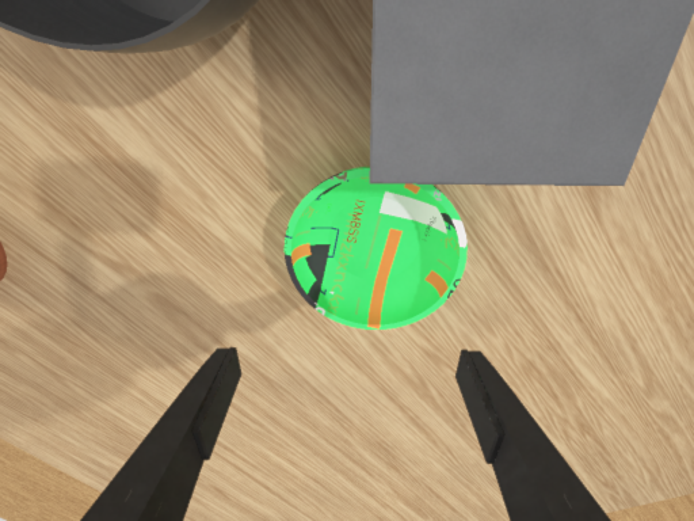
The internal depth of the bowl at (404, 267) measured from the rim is 2.4 cm.
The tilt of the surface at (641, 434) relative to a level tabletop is 0°.
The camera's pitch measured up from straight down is 29°.
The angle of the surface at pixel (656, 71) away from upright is 90°.
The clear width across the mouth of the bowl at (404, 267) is 9.2 cm.
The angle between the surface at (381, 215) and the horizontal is 0°.
